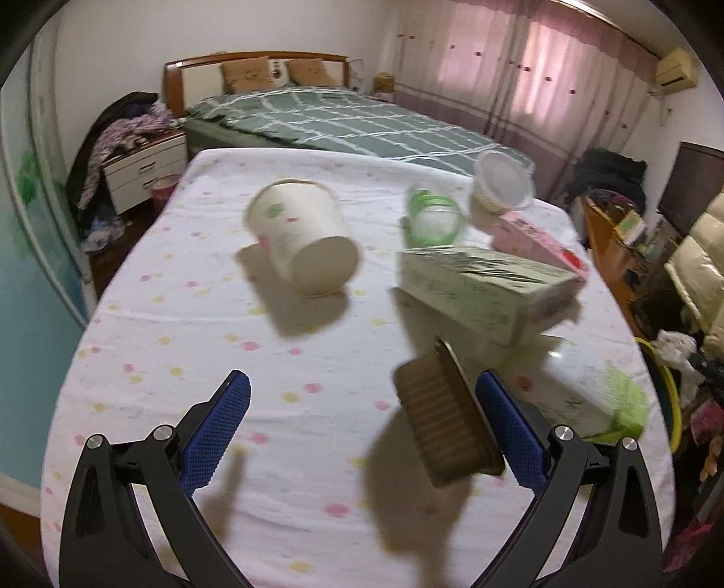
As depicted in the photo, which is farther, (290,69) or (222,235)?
(290,69)

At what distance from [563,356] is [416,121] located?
2.126m

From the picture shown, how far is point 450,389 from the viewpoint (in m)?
0.106

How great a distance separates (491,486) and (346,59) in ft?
11.226

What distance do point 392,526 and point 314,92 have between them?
2555 millimetres

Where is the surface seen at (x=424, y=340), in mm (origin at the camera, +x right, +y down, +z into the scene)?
(47, 30, 195)

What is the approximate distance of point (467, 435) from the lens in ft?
0.302

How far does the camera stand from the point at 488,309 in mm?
139

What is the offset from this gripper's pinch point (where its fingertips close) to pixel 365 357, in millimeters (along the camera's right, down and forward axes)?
(5, 4, 48)

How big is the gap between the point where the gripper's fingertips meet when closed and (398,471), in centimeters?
6.5

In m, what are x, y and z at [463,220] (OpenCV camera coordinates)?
(0.100, -0.075, 0.247)

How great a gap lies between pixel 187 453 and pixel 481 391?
11.1 centimetres

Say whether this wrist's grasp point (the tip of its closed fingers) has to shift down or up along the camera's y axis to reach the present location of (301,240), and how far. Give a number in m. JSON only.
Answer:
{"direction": "up", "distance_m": 0.071}

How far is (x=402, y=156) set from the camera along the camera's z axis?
39.91 inches

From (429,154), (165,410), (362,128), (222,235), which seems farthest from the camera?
(362,128)

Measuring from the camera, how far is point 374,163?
352 mm

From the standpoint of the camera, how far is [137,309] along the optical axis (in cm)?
16.8

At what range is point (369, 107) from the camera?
1.873m

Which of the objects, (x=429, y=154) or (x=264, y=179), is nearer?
(x=264, y=179)

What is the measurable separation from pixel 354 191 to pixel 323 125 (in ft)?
4.024

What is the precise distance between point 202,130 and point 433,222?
172.0 centimetres

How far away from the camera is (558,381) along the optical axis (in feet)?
0.439

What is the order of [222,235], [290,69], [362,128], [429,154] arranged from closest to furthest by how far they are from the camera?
1. [222,235]
2. [429,154]
3. [362,128]
4. [290,69]

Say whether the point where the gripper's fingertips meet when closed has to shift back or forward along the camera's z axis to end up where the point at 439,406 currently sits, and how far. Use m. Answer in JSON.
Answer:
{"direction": "back", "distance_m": 0.025}

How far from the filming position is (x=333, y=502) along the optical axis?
4.53 inches

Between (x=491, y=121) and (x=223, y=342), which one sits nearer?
(x=223, y=342)

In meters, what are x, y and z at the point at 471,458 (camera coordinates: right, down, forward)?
(0.042, 0.060, 0.086)
